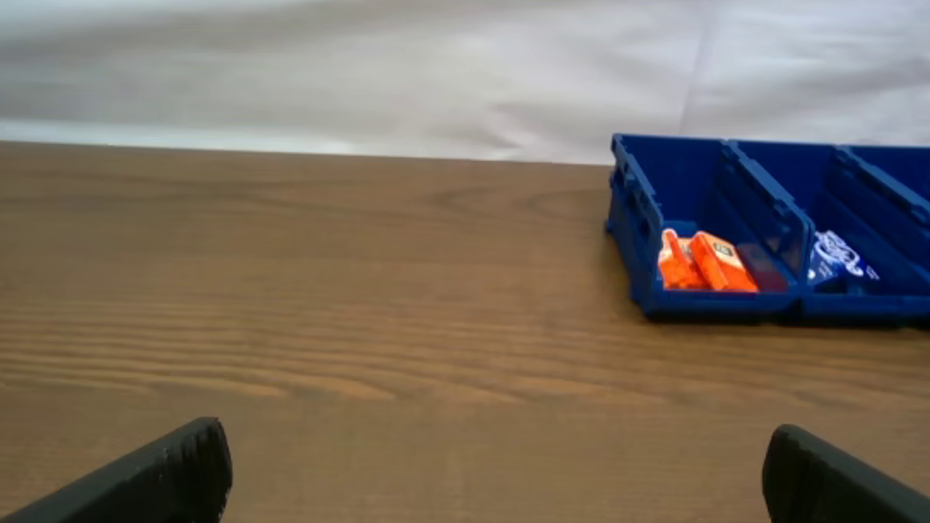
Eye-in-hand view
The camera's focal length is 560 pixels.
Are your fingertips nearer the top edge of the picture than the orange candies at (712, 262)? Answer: no
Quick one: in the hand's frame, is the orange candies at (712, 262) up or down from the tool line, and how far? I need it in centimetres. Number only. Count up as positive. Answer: -10.4
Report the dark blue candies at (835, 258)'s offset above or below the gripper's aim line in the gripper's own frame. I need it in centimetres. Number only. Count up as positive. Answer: -10.6
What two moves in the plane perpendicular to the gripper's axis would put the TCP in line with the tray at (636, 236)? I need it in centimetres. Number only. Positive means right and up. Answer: [8.8, -9.1]
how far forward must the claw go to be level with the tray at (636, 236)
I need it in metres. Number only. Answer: 0.291
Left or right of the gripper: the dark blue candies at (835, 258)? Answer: right
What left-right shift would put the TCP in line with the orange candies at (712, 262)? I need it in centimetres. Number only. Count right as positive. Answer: 14.0
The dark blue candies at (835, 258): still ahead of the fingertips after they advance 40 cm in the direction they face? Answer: no
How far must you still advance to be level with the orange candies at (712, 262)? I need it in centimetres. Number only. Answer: 28.1
